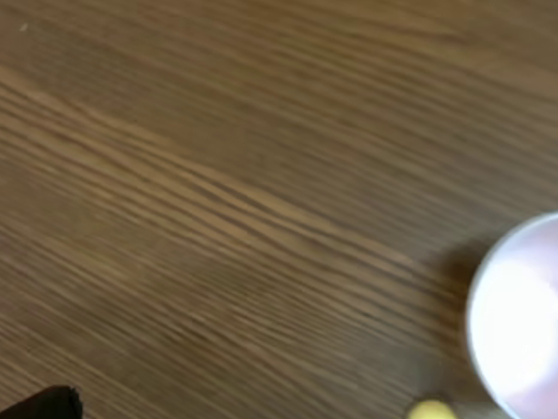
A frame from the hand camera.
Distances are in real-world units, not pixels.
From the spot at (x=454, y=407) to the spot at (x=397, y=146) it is 13 centimetres.
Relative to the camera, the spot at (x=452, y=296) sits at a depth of 26 centimetres.
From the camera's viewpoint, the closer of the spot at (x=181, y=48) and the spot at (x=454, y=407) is the spot at (x=454, y=407).
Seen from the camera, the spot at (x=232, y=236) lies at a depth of 28 centimetres.
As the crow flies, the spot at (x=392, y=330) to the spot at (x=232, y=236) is 9 centimetres.
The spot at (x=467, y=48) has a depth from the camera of 29 centimetres.
